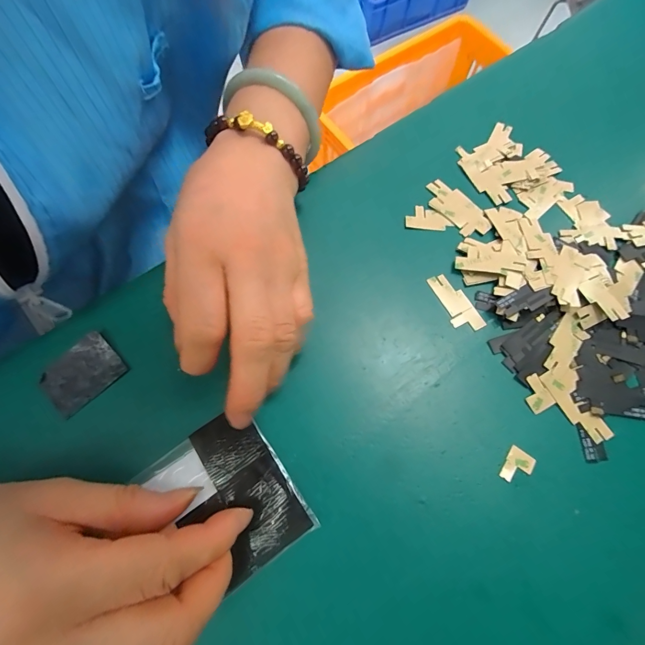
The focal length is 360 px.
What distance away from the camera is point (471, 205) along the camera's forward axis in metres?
0.239

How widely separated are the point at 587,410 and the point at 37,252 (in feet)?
0.917

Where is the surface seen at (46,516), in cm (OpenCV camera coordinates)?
(-10.3, 7.3, 13.5)

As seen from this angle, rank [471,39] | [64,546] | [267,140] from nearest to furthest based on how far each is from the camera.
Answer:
[64,546] < [267,140] < [471,39]

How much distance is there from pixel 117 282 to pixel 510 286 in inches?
10.41

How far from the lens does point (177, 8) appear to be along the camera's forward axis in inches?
7.87

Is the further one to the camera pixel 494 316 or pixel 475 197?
pixel 475 197

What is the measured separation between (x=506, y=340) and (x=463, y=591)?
35.1 cm

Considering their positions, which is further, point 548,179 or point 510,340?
point 548,179

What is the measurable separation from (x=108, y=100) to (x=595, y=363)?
0.289 meters

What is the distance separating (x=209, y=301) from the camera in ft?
0.490

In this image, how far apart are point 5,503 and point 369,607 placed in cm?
43.1

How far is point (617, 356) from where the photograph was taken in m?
0.205

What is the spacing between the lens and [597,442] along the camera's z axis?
0.625ft

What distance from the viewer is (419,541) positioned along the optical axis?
0.443m

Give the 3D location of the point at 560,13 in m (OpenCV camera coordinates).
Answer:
(0.553, -0.719, 0.841)

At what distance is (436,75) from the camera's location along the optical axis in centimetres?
88.0

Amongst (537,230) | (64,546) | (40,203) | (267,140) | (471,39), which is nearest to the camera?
(64,546)

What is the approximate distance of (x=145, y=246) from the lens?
10.40 inches

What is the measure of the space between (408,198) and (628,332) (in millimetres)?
152

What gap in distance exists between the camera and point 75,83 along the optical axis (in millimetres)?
159

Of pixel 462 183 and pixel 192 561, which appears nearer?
pixel 192 561

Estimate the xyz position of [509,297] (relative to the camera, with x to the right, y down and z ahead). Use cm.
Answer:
(10.9, -1.5, 21.0)
